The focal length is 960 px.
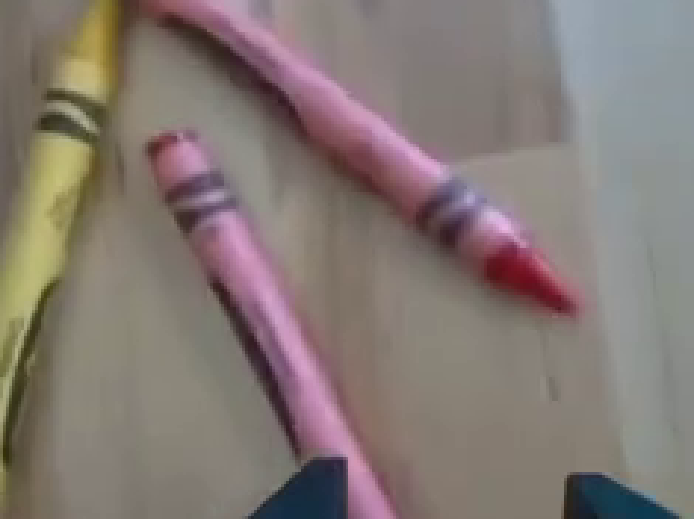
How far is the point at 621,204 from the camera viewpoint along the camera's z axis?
0.424 ft

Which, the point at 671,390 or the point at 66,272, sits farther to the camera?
the point at 66,272

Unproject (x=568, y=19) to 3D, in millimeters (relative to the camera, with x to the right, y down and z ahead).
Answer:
(31, -34, 136)

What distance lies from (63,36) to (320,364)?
6.6 centimetres

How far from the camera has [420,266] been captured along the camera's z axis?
0.133m

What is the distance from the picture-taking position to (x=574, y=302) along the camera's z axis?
128mm

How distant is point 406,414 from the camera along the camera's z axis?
12.9 centimetres

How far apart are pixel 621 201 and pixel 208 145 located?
0.197ft

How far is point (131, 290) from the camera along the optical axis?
0.464ft

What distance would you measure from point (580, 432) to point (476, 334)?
0.019 meters

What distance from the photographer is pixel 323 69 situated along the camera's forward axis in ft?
0.469

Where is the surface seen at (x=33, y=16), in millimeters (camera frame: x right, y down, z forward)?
(-48, -37, 154)

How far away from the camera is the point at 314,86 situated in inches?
5.40

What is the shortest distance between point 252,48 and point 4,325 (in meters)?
0.053

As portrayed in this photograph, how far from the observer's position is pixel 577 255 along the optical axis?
12.9cm

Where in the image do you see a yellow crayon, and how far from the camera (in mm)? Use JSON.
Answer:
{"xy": [19, 343], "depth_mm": 138}
